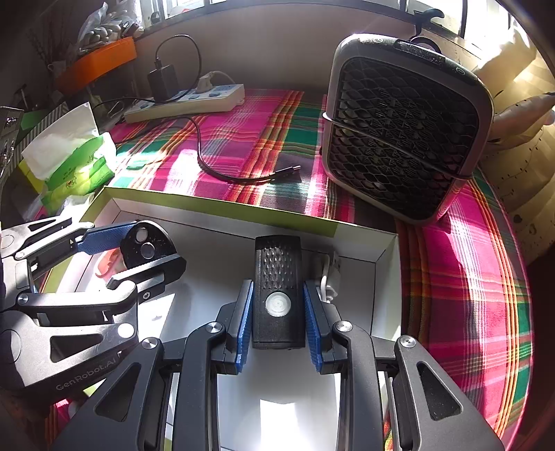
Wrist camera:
I want to know how far the black rectangular plastic torch at (278, 291) is from the camera.
Answer:
4.2 inches
What is the distance between the camera and the spot at (367, 287)?
Answer:
5.0 inches
The spot at (313, 95) and the spot at (259, 331): which one is nearer to the camera?
Answer:
The spot at (259, 331)
Between the spot at (394, 88) and the spot at (365, 179), which is further from where the shot was taken?
Answer:
The spot at (365, 179)
2.5 inches — is the spot at (360, 125) closer than that to the camera?
Answer:
No
